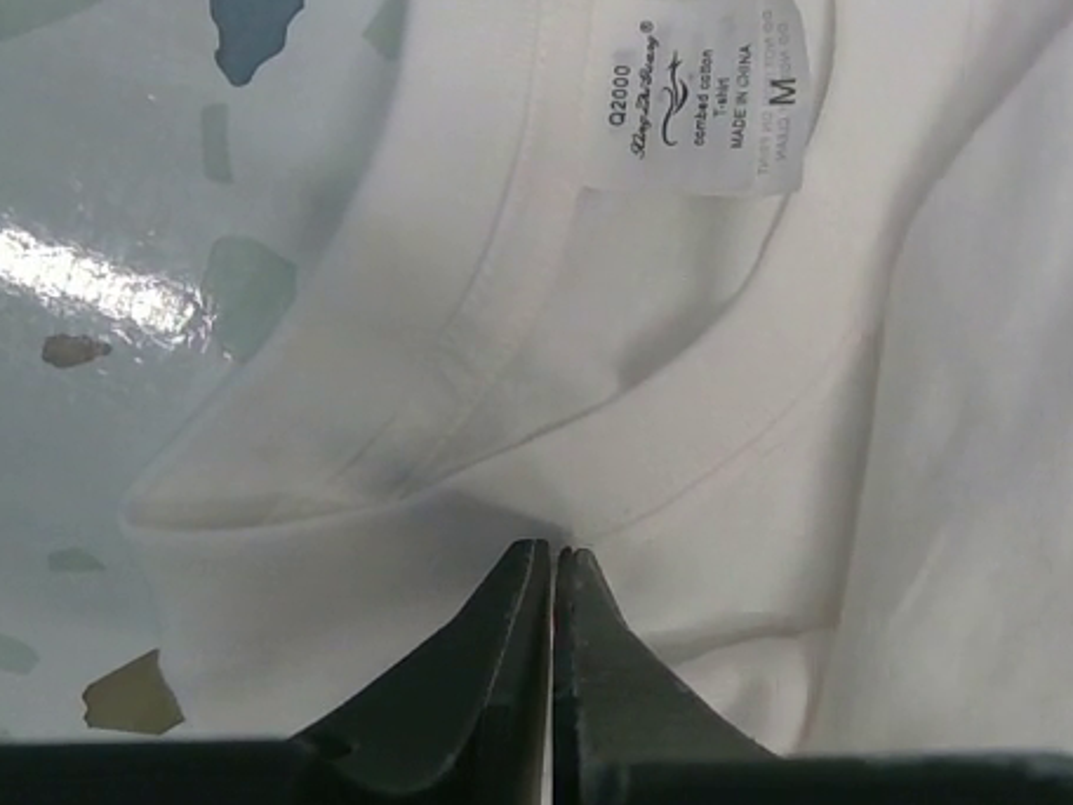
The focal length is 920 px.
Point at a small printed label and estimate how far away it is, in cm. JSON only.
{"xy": [700, 85], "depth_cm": 13.3}
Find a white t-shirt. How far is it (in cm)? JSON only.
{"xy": [1071, 45], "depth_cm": 15.1}
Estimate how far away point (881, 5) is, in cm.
14.0
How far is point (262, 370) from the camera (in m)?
0.136
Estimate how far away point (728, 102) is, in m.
0.133
